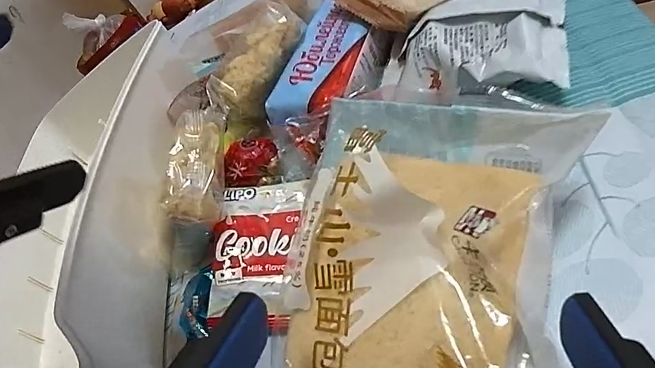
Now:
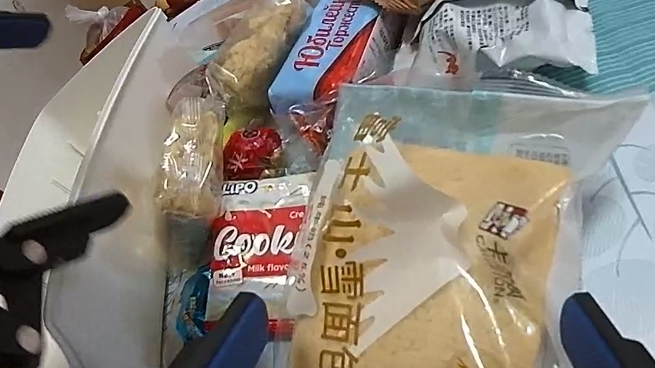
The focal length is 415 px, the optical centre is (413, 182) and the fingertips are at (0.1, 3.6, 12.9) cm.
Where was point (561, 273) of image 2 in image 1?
[531, 271]
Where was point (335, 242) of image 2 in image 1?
[327, 242]
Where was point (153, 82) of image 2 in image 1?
[155, 92]
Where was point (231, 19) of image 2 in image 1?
[229, 34]
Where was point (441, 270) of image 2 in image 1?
[422, 268]
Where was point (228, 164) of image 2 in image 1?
[228, 172]
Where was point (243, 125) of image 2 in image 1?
[241, 135]
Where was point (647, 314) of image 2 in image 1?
[615, 308]
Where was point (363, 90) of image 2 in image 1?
[353, 104]
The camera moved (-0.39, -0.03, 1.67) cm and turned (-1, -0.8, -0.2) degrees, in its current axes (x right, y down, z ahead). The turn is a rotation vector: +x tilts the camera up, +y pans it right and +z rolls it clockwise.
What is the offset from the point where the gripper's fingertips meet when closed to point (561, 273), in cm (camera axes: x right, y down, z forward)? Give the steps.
In image 1: (531, 271)
Lens distortion: too large to triangulate
Estimated depth ~ 12.6 cm
Right of the camera ~ 4.8 cm
Down from the camera ~ 3.0 cm
Offset = (right, down, depth) - fingertips = (4.8, 3.0, 12.6) - (0.1, 3.6, 12.9) = (4.7, -0.6, -0.3) cm
Between the fingers? maybe
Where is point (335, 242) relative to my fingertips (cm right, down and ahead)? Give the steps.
In image 1: (327, 242)
Lens distortion: small
Corrected for the turn = (327, 242) rotated by (1, 0.8, 0.2) degrees = (333, 234)
Parallax in y = 234 - 242 = -8 px, too small to triangulate
Estimated depth ~ 13.9 cm
Right of the camera = (x - centre x) * depth / focal length = (335 - 413) * 13.9 / 415 = -2.6 cm
Down from the camera = (y - centre y) * depth / focal length = (242 - 182) * 13.9 / 415 = 2.0 cm
Offset = (right, down, depth) - fingertips = (-2.6, 2.0, 13.9) - (0.1, 3.6, 12.9) = (-2.7, -1.6, 1.0) cm
Between the fingers? maybe
